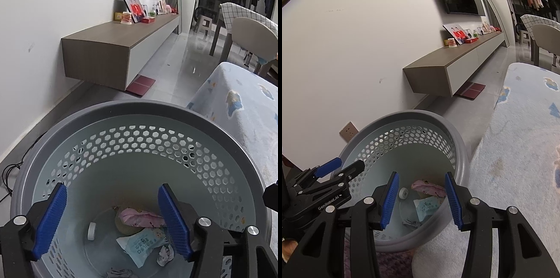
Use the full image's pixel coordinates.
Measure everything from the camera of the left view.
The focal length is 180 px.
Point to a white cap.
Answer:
(91, 231)

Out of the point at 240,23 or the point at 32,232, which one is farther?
the point at 240,23

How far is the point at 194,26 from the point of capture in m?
3.36

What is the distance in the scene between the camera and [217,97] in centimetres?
45.7

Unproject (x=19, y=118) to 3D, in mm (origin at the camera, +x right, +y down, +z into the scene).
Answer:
(-458, -83, 574)

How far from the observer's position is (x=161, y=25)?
112.2 cm

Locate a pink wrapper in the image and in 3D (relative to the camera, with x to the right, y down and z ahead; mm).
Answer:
(142, 215), at (9, 148, 323)

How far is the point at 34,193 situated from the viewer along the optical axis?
0.14 meters

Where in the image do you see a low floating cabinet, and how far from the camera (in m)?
[112,46], 0.623 m

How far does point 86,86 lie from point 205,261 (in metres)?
1.07

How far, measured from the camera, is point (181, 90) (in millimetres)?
1223

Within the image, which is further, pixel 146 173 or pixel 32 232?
pixel 146 173

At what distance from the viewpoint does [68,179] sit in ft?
0.72

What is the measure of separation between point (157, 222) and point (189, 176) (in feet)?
0.44

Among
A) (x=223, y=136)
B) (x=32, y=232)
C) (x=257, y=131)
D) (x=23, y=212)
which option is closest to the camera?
(x=32, y=232)

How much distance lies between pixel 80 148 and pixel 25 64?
20.49 inches

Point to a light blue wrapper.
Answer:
(142, 247)

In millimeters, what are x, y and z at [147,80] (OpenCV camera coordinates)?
(71, -414, 1219)

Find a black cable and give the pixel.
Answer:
[8,179]

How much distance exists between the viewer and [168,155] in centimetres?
28.7

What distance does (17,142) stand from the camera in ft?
1.93

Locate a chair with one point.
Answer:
[254, 37]

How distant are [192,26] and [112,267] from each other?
4336 mm
